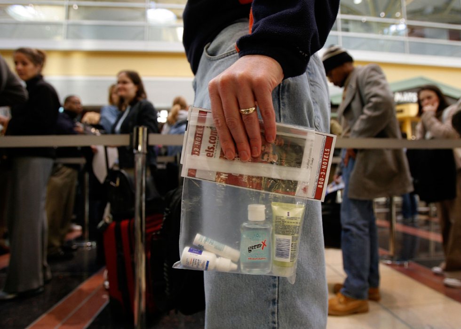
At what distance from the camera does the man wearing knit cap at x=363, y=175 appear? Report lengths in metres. 2.02 metres
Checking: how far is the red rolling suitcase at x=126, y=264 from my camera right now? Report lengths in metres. 1.79 metres
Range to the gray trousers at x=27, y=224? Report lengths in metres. 2.16 metres
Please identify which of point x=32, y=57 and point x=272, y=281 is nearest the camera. point x=272, y=281
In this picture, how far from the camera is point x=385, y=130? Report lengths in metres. 2.12 metres
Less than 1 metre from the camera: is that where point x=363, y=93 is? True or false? false
